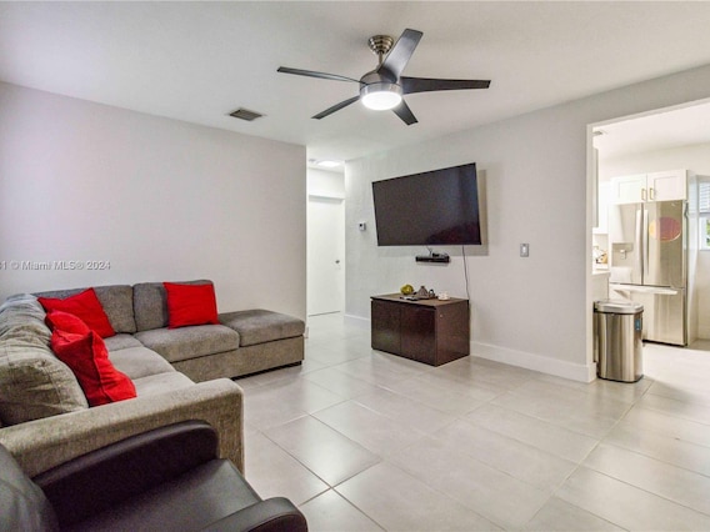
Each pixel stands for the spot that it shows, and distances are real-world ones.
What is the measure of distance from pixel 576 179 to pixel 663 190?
7.75ft

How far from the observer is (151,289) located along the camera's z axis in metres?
3.60

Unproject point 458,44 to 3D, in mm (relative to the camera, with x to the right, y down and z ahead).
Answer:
(663, -1430, 2466)

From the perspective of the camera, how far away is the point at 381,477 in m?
2.01

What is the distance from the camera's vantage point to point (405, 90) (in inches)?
99.7

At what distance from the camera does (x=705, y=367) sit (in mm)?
3782

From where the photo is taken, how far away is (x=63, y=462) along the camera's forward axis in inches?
47.3

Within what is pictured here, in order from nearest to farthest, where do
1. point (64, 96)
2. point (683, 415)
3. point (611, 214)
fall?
point (683, 415), point (64, 96), point (611, 214)

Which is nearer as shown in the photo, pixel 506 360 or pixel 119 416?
pixel 119 416

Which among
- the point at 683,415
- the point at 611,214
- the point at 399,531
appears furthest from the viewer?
the point at 611,214

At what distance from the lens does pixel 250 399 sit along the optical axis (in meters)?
3.04

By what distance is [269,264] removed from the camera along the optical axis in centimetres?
470

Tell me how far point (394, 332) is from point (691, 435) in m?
2.51

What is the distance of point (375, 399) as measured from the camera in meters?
3.03

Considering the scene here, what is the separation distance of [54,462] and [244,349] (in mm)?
2291

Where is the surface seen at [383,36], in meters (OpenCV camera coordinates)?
(0.17, -1.40, 2.34)

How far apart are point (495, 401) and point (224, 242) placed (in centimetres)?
318

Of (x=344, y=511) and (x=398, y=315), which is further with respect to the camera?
(x=398, y=315)

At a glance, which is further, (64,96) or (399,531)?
(64,96)

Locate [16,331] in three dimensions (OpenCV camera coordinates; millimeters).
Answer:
(-1467, 284, 1633)

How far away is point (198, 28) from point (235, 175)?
2.20 metres

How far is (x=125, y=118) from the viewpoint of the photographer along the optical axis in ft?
11.8

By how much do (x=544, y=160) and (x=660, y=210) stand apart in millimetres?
2297
